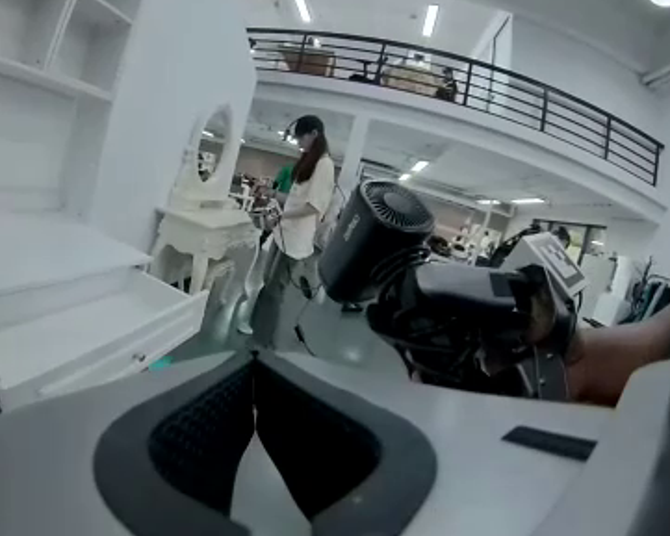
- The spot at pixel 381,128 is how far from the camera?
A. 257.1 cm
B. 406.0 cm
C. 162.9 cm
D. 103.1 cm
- B.
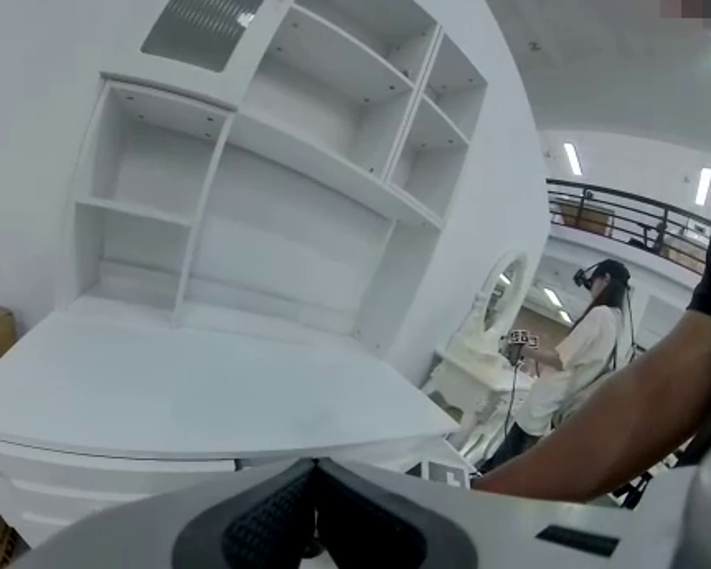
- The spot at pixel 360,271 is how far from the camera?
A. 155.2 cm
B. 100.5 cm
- B.
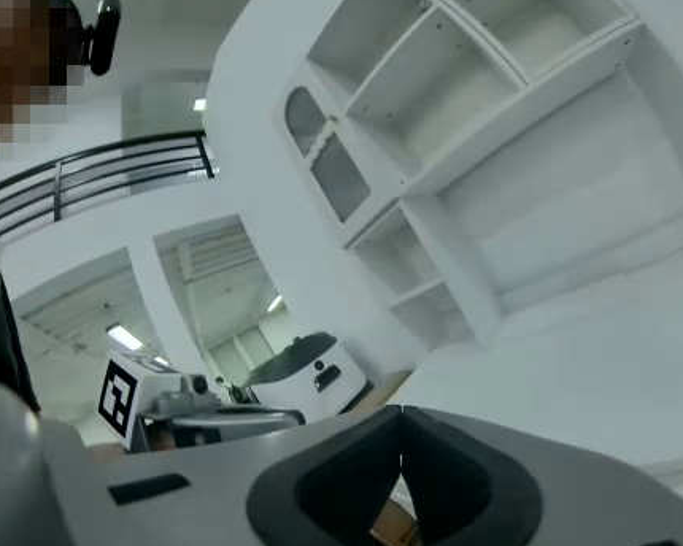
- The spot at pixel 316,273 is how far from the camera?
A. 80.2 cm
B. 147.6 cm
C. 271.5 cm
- B.
